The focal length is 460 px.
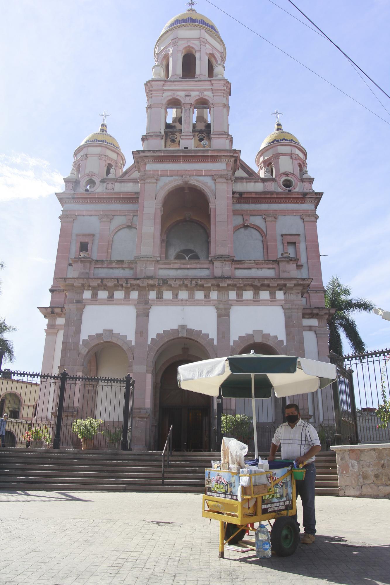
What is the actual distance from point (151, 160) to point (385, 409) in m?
16.3

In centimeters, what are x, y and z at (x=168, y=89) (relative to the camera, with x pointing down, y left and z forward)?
(-1116, 143, 2527)

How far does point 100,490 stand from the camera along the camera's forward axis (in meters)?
12.0

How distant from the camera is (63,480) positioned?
41.1 feet

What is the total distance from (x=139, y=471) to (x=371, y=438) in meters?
6.45

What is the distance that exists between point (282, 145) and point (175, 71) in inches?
311

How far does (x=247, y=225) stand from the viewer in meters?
25.6

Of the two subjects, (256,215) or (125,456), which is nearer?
(125,456)

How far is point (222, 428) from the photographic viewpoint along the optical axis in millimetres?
16406

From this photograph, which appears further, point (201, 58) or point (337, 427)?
point (201, 58)

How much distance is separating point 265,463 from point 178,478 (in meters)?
7.77

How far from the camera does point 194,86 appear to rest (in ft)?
83.3

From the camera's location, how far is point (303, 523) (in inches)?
246

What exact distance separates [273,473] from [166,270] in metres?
14.5

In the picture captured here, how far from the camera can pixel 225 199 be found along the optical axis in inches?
858

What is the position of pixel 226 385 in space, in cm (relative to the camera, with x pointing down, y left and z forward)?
(168, -56, 834)

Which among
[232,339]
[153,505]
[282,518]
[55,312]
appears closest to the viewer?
[282,518]

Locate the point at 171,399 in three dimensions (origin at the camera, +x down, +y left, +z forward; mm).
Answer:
(5016, 1105, 21484)

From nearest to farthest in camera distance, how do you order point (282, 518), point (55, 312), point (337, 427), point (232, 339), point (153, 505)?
1. point (282, 518)
2. point (153, 505)
3. point (337, 427)
4. point (232, 339)
5. point (55, 312)

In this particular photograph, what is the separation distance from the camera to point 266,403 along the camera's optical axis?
1867 centimetres

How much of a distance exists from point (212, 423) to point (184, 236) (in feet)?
38.3

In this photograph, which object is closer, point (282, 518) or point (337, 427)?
point (282, 518)

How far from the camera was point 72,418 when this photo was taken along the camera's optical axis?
1752cm
